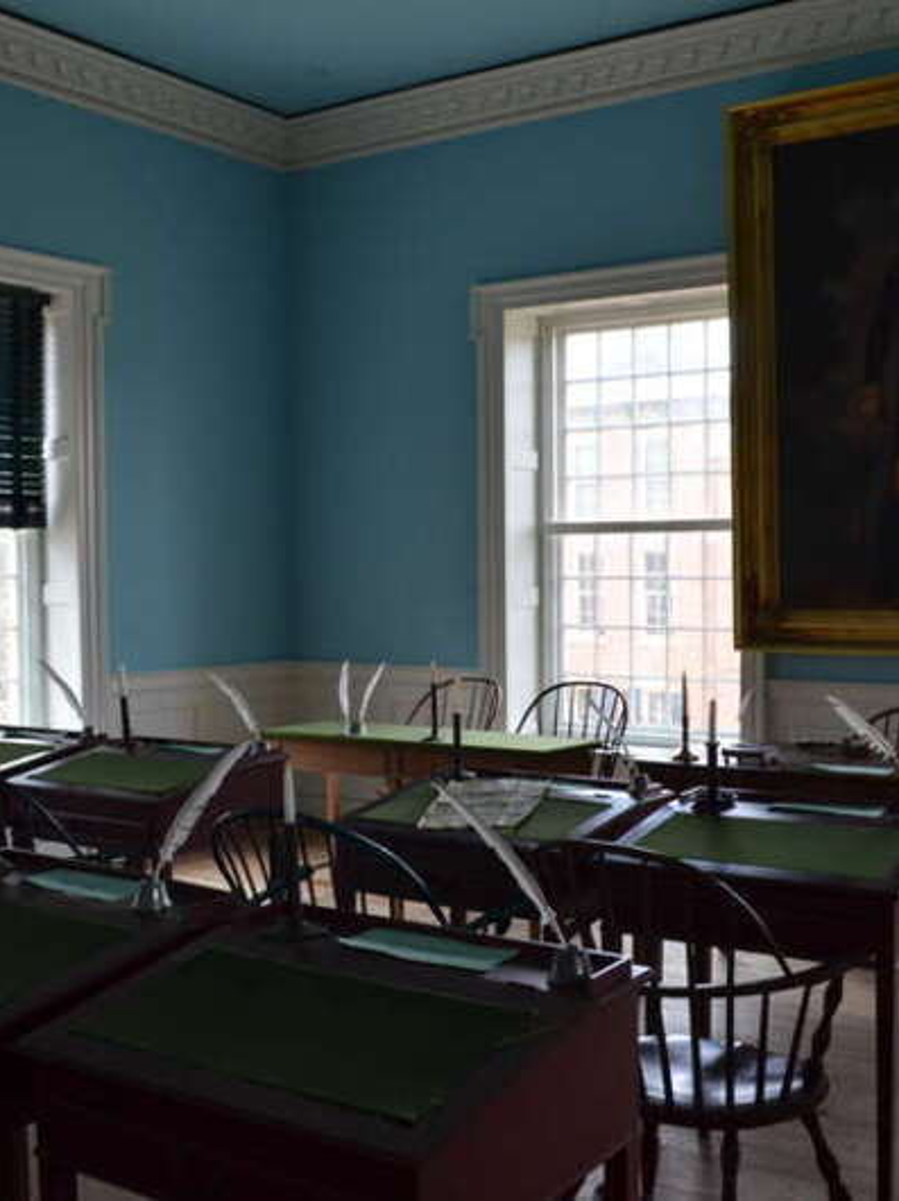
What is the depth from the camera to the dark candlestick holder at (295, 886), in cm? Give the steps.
Edge pixels: (279, 824), (304, 938)
Physical size across the line of sight ≈ 19.6 cm
Size in pixels = √((304 - 279)² + (938 - 824)²) = 117 px
Focal length ≈ 1360 px
Depth = focal length · physical size / size in pixels = 1360 · 19.6 / 117 = 227.8 cm
